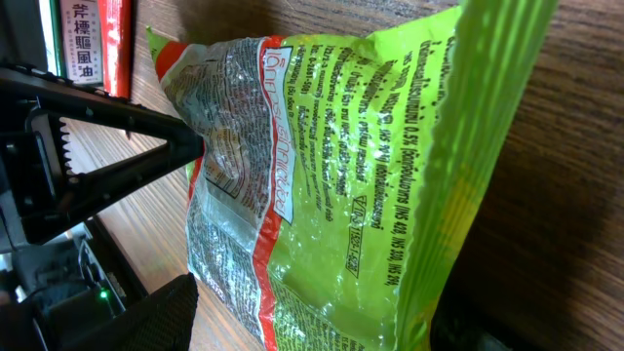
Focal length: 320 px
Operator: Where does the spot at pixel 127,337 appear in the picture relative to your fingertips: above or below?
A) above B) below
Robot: B)
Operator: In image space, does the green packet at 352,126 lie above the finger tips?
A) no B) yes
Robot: B)
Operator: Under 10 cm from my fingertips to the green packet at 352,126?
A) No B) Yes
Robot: B)
